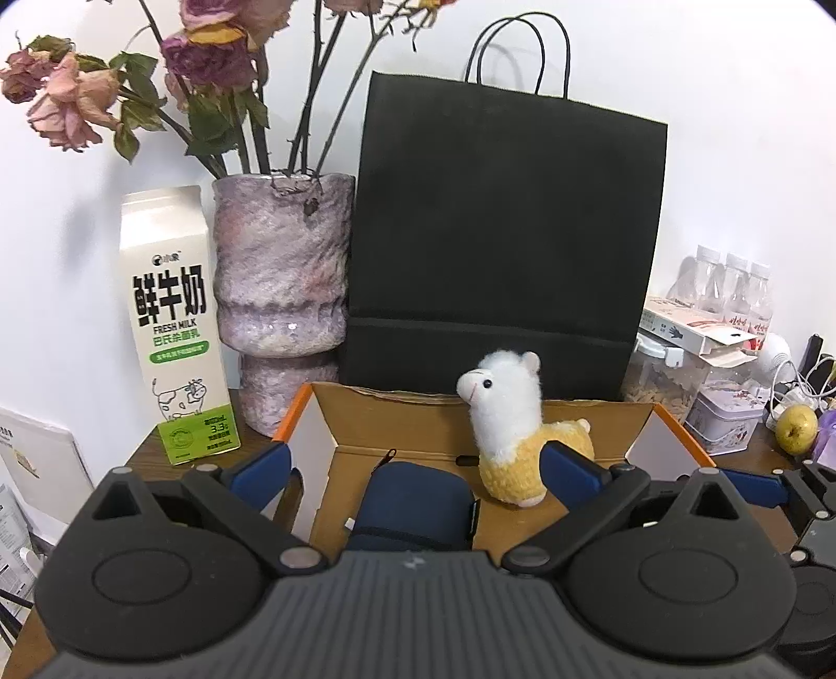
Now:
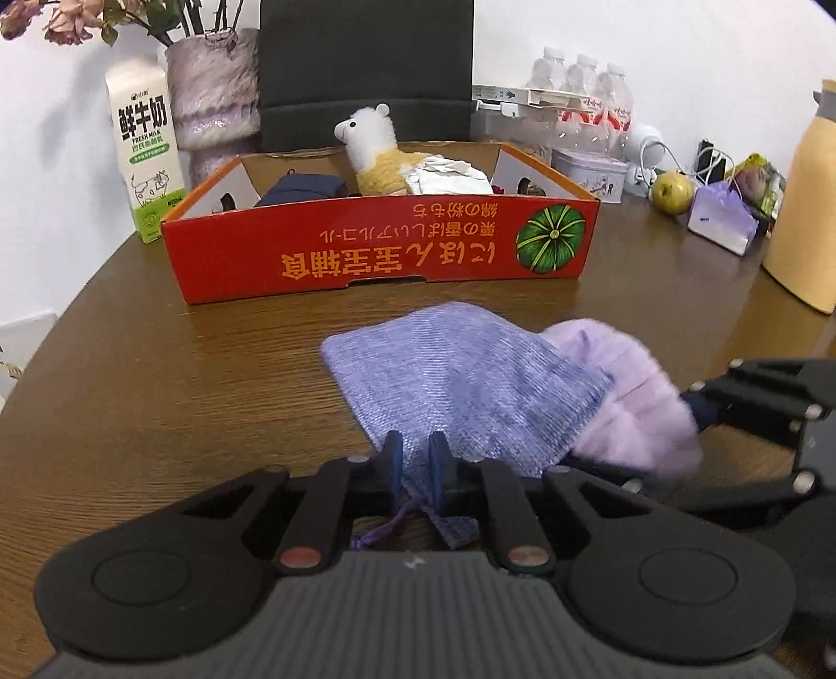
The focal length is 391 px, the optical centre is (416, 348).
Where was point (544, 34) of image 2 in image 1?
[696, 224]
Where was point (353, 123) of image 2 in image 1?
[488, 381]
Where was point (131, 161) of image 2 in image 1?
[152, 359]
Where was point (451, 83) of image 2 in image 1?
[611, 316]
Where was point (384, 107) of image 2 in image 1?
[533, 359]
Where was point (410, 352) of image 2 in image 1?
out of view
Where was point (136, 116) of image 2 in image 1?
[160, 293]
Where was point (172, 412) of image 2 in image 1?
out of view
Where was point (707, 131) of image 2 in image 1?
[820, 325]
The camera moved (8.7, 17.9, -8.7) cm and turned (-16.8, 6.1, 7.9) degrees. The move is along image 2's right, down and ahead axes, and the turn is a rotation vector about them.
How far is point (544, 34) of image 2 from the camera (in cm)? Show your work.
In image 1: (696, 224)
Lens distortion: too large to triangulate
Depth ~ 43.7 cm
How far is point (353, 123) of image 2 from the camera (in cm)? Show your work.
In image 1: (488, 381)
Lens distortion: too large to triangulate
Depth ~ 36.6 cm
